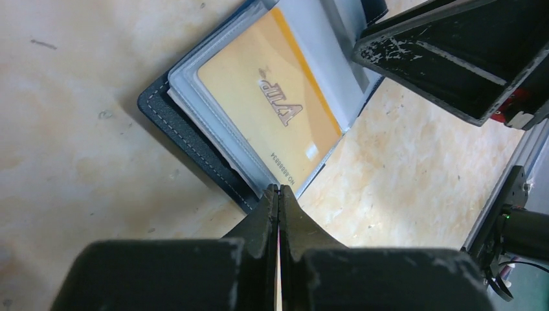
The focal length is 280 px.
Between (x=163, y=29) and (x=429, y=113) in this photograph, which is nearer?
(x=163, y=29)

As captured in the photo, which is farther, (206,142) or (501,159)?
(501,159)

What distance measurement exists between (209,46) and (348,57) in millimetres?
95

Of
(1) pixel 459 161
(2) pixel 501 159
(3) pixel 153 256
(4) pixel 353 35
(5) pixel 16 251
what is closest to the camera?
(3) pixel 153 256

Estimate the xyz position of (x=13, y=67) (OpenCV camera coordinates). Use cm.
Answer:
(-9.4, -3.1, 9.8)

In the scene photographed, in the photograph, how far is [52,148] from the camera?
0.11 m

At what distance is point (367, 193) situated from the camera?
0.22 meters

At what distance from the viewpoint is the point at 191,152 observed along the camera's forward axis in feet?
0.42

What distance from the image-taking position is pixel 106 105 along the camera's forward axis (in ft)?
0.38

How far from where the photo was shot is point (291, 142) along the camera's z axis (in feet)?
0.51

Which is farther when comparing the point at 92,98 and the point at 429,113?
the point at 429,113

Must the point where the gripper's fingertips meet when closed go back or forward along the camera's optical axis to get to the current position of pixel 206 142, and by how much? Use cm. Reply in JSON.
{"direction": "back", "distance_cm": 2.0}

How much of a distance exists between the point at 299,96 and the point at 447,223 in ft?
0.84

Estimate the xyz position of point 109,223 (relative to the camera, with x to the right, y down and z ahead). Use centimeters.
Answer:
(-7.3, 2.9, 11.9)

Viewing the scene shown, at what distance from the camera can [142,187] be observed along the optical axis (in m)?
0.13

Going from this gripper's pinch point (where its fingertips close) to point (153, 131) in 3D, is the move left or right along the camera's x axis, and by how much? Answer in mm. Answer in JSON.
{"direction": "left", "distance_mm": 57}

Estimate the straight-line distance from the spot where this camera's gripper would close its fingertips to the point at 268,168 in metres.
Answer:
0.01

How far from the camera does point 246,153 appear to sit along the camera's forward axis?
5.45 inches

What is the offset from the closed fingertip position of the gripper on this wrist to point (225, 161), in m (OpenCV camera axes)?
(-0.026, -0.017, -0.013)

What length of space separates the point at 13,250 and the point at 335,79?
17.0cm

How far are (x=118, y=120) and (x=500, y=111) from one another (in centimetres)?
18.9

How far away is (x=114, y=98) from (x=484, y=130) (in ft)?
1.29

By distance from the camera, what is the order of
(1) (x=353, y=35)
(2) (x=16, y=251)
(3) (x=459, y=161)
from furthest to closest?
(3) (x=459, y=161) → (1) (x=353, y=35) → (2) (x=16, y=251)

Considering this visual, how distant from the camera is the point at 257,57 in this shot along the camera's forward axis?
0.14 m

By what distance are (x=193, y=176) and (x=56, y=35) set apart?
0.08m

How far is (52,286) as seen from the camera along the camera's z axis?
11.0 cm

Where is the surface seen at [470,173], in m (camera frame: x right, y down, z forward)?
(0.229, 0.021, 0.331)
